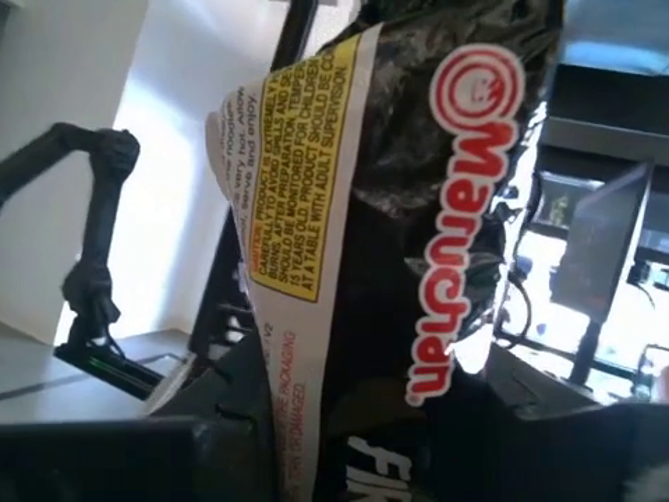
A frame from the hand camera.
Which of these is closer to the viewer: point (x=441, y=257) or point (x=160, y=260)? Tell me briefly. Measured from the camera, the closer of point (x=441, y=257) and point (x=160, y=260) is point (x=441, y=257).
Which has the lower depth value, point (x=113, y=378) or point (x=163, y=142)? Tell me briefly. Of the two, point (x=113, y=378) and point (x=163, y=142), the one nearest the camera is point (x=113, y=378).
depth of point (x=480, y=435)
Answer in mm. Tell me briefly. The camera is separated from point (x=480, y=435) by 71 mm.
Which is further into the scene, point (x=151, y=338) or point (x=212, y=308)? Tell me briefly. Out of point (x=151, y=338) and point (x=212, y=308), the one further from the camera is point (x=151, y=338).
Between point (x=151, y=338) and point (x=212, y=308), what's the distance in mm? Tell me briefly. Between point (x=151, y=338) and point (x=212, y=308), the distance is 2784 mm.
